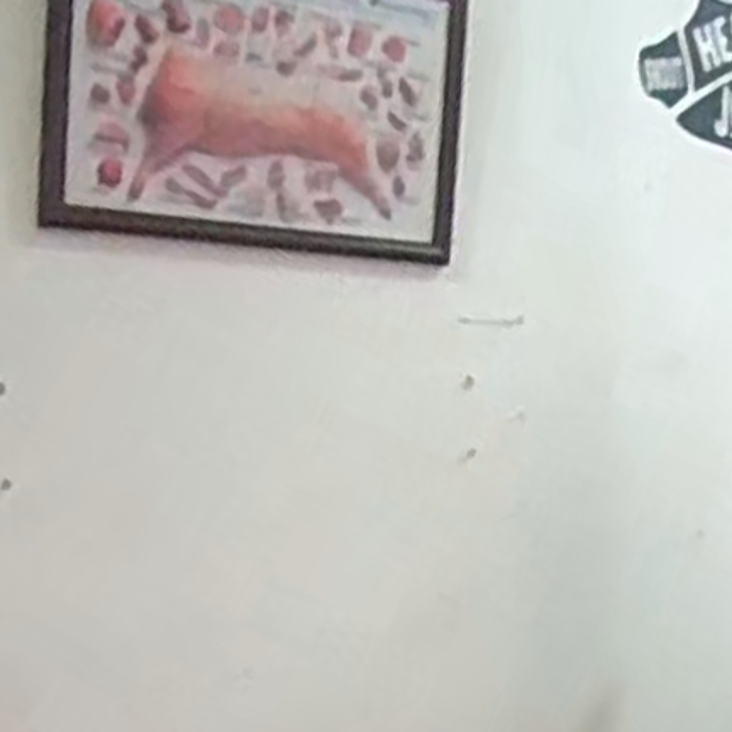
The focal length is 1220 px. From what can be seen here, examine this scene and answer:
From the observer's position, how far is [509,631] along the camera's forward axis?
1.120 m

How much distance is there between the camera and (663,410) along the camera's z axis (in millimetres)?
1342

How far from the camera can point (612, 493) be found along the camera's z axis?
116.0 cm

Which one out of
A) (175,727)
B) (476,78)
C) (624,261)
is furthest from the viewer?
(624,261)

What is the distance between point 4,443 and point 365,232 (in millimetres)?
328

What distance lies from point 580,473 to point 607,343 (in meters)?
0.129

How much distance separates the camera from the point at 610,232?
1.214 meters

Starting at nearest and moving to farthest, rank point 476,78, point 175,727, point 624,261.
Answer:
point 175,727 → point 476,78 → point 624,261

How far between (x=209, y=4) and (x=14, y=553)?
1.393 feet

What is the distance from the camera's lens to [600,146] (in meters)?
1.217

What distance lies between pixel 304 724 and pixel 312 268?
1.253 feet

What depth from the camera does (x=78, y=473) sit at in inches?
35.98

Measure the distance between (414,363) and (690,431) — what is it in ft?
1.505

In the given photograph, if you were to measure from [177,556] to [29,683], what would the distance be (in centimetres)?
13.8

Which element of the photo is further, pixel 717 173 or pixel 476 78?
pixel 717 173

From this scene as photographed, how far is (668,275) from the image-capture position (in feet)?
4.310

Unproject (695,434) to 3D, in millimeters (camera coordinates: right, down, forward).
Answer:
(376, 78, 1365)

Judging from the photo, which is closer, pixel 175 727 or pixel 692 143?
pixel 175 727

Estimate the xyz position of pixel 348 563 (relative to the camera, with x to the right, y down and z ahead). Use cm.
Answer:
(-1.5, 16.8, 103.4)

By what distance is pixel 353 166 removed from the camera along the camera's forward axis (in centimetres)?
99.6

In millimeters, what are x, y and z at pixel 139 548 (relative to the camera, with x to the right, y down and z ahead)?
(-170, 138, 931)

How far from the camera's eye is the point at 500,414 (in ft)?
3.599
